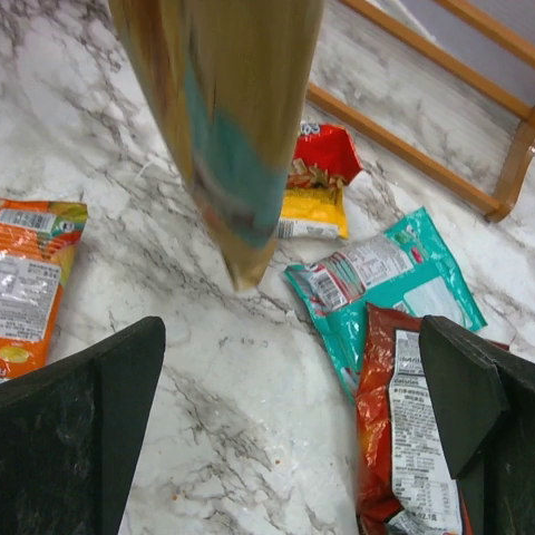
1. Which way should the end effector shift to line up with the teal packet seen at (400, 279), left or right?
Right
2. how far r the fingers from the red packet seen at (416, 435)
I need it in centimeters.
Approx. 23.4cm
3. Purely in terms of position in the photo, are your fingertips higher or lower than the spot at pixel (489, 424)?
Higher
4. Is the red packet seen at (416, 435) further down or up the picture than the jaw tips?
Down
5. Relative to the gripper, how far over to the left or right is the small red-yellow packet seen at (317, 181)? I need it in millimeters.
Right 15mm
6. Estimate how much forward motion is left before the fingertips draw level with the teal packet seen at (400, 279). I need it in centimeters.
Approx. 16.9cm
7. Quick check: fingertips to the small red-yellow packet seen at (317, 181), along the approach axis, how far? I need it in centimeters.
Approx. 23.4cm
